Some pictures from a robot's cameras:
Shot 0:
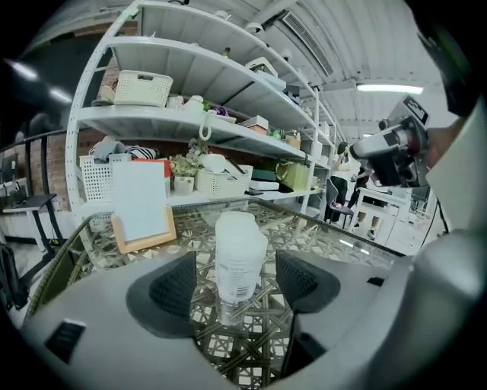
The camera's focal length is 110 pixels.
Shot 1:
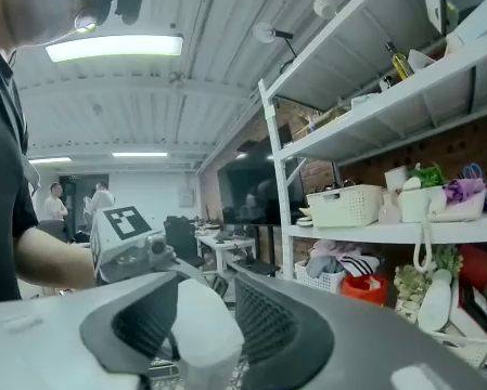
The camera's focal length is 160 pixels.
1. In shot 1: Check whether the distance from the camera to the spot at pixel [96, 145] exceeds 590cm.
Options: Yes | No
No
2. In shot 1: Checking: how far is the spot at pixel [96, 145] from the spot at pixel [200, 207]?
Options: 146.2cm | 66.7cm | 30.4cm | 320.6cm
320.6cm
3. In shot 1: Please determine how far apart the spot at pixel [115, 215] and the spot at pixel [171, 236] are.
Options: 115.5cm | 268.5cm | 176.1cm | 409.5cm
268.5cm
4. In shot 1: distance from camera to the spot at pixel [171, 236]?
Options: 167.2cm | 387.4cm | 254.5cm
254.5cm
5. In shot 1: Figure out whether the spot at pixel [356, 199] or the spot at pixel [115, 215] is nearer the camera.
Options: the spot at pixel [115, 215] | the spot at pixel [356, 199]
the spot at pixel [115, 215]
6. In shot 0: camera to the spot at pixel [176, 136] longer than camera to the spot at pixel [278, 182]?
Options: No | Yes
No
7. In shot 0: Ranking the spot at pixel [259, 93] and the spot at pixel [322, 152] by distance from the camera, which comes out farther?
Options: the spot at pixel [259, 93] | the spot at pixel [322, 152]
the spot at pixel [322, 152]
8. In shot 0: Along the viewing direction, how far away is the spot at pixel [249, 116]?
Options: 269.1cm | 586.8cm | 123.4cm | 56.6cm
123.4cm
